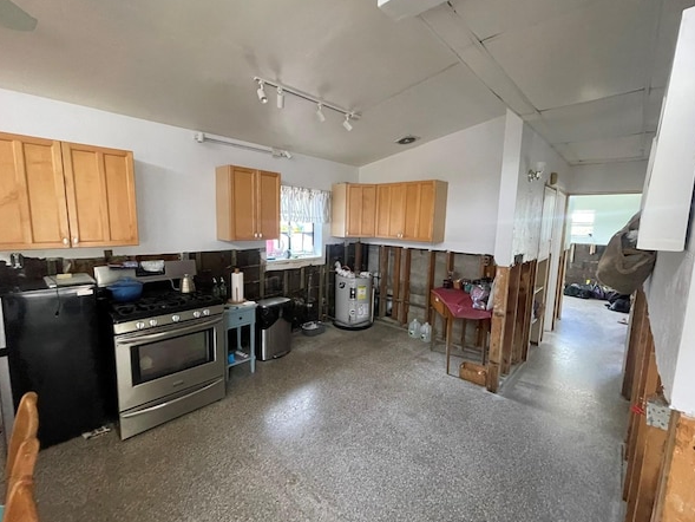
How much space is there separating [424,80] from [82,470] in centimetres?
406

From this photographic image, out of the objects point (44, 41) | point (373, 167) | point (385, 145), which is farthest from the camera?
point (373, 167)

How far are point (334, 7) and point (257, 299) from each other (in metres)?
3.33

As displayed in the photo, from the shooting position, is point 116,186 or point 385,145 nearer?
point 116,186

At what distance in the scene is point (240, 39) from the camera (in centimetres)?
203

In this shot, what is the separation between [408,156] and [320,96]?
221 centimetres

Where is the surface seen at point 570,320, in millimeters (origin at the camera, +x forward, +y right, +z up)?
(5799, 4371, -1158)

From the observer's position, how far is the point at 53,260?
265cm

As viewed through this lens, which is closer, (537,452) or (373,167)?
(537,452)

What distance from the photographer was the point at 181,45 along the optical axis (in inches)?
80.5

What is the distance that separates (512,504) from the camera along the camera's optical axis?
6.35 ft

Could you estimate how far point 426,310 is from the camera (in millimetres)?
4762

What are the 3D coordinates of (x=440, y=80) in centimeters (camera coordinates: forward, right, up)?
(273, 87, 166)

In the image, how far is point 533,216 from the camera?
11.6ft

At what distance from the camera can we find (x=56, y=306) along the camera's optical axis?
7.40 feet

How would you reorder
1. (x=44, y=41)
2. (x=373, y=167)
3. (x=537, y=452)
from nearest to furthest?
(x=44, y=41), (x=537, y=452), (x=373, y=167)

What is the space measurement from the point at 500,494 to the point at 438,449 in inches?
19.6

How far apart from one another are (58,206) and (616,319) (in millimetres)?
8642

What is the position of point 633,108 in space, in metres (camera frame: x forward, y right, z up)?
(2.53, 2.48, 1.32)

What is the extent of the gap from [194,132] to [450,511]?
4102mm

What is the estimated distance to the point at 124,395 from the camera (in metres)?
2.41

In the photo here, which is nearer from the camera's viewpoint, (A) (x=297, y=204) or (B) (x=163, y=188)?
(B) (x=163, y=188)

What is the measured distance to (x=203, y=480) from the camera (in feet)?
6.87
